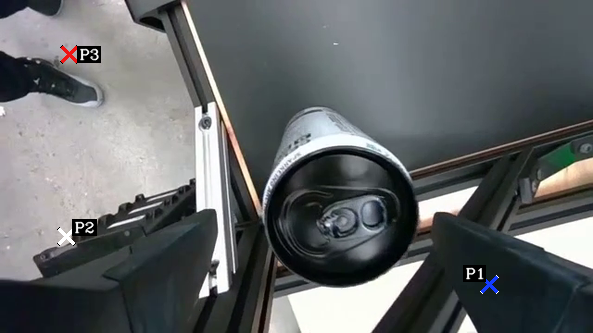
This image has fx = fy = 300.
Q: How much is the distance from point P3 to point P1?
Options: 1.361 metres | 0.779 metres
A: 1.361 metres
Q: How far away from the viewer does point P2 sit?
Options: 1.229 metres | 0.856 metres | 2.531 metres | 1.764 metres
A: 1.229 metres
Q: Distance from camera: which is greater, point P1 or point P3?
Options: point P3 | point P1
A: point P3
